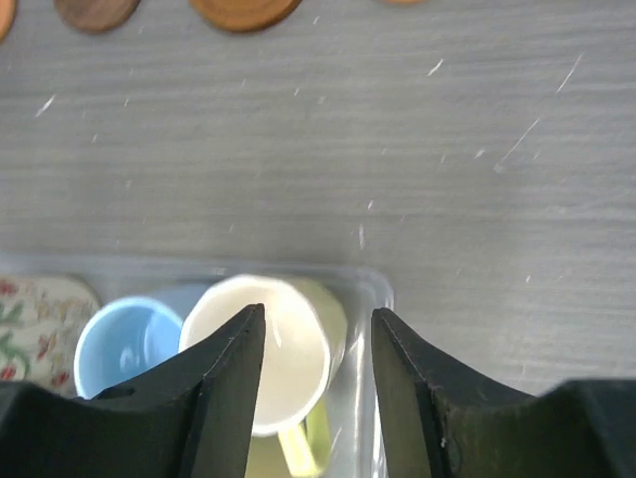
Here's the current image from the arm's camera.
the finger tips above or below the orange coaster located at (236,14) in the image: below
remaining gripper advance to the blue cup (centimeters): 8
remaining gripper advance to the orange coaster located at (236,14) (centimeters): 28
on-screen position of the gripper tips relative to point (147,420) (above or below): above
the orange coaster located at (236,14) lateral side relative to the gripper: left
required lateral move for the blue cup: left
